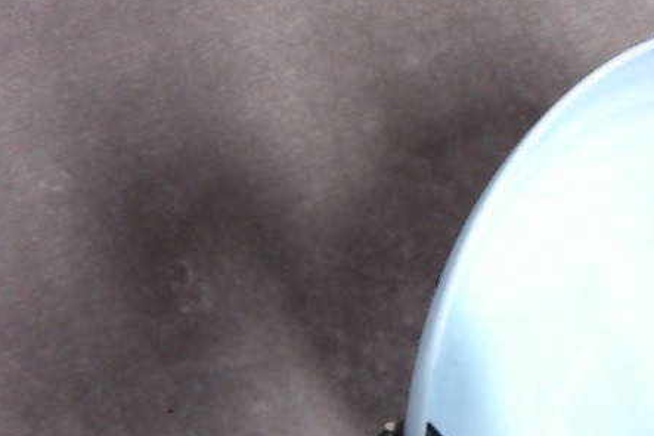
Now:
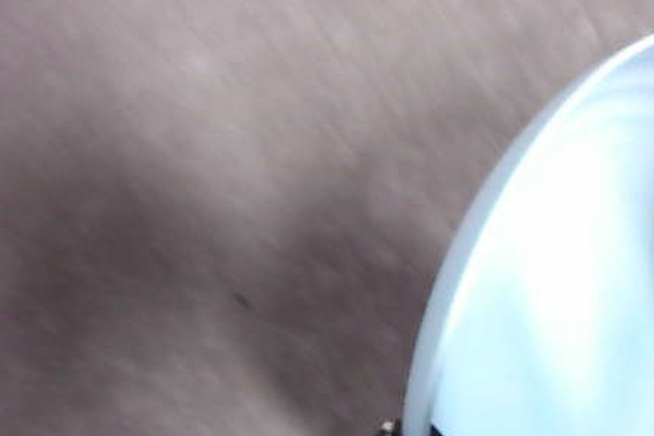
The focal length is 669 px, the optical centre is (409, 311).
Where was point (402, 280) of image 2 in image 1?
hidden
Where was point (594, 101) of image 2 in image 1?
moved
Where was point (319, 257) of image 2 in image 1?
hidden
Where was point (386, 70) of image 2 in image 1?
hidden
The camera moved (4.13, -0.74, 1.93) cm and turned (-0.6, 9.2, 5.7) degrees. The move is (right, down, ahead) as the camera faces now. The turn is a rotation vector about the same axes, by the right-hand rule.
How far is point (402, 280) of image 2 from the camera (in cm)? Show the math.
Match in image 1: hidden, so can't triangulate
Depth by eye ≈ 28.5 cm
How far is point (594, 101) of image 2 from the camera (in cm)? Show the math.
Match in image 1: it moved, so can't triangulate
Depth by eye ≈ 15.4 cm
